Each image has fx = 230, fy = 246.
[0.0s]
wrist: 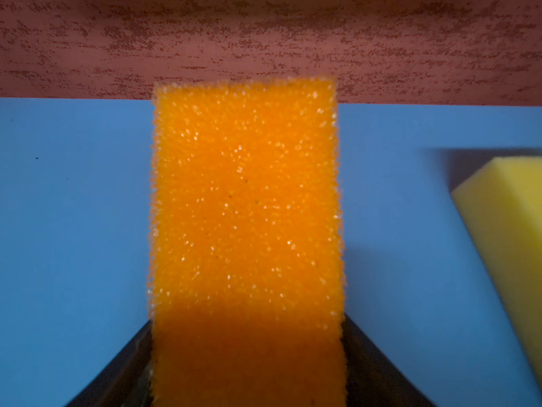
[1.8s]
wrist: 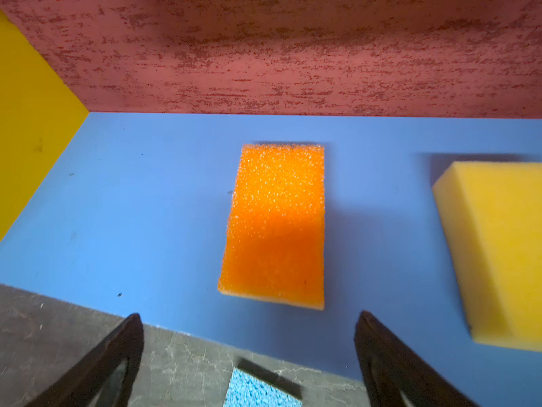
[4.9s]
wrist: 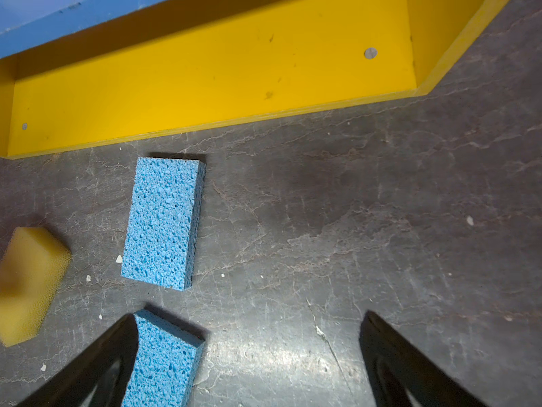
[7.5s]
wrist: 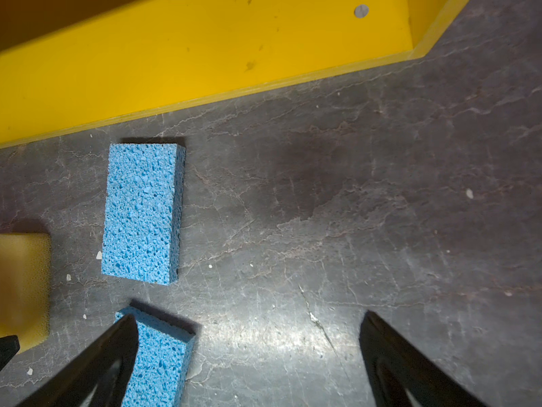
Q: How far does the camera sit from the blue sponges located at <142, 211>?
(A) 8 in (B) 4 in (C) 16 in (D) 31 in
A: A
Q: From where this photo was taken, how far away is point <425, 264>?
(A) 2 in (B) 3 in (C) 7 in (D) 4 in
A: C
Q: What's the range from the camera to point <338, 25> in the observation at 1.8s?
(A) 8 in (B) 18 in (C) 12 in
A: C
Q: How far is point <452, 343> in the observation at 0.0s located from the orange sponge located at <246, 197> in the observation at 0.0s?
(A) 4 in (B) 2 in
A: A
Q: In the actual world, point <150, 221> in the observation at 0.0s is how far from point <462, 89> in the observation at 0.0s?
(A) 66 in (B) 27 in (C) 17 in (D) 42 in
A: C
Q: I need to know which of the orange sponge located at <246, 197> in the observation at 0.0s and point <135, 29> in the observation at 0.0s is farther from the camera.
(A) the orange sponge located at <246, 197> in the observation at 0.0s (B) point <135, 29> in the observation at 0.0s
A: B
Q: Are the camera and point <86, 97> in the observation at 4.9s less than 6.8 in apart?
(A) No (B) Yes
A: A
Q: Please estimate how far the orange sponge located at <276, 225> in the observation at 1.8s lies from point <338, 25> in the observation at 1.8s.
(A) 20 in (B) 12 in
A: B
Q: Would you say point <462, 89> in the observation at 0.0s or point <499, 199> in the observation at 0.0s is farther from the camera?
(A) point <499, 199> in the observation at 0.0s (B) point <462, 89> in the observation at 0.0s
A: B
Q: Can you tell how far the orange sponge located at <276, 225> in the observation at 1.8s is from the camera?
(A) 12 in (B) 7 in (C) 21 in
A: B
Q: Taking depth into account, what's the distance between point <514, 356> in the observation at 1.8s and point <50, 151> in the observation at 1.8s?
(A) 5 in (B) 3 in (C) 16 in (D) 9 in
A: C
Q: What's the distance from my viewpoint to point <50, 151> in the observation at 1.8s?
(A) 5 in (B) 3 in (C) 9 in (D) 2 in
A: C
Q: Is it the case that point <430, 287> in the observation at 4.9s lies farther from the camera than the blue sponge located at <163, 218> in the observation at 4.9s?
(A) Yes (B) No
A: B
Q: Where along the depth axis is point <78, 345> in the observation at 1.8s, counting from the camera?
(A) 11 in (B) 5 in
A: A
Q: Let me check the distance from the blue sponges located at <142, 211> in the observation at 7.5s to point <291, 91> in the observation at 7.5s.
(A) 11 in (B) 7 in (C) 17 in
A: B
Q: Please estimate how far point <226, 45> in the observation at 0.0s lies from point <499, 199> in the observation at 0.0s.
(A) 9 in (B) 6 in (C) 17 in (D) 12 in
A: D
